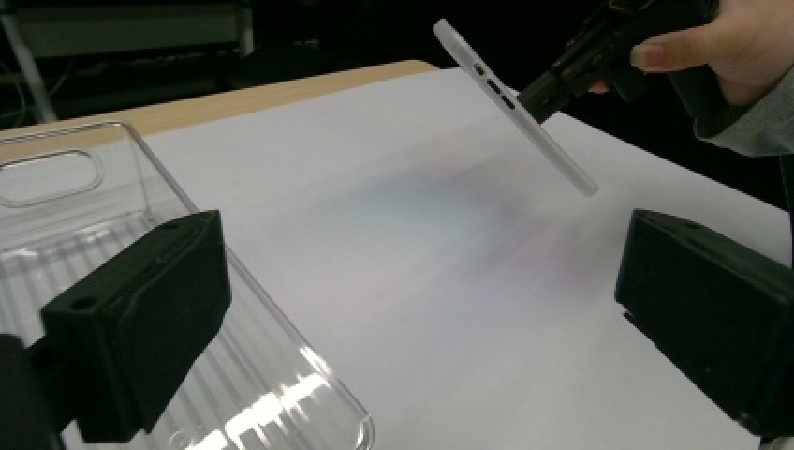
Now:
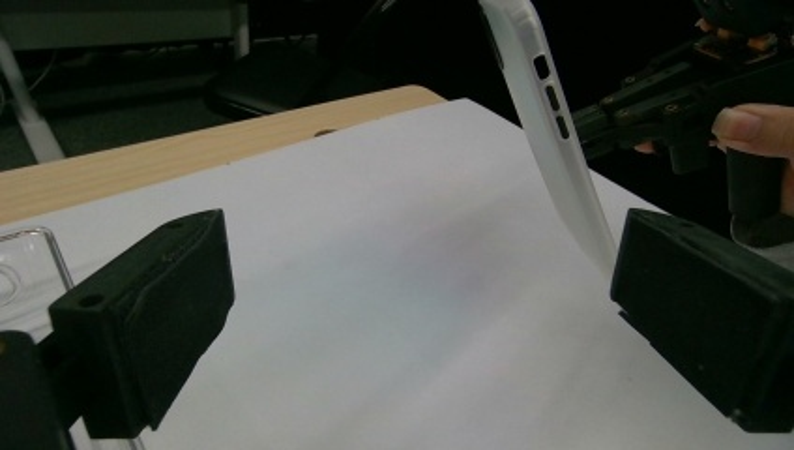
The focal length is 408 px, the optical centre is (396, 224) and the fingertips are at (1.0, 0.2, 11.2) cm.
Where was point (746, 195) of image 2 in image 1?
[695, 101]
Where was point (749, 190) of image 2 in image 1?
[696, 97]
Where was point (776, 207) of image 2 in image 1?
[722, 102]
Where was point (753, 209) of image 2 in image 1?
[705, 109]
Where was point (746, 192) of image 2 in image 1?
[694, 99]
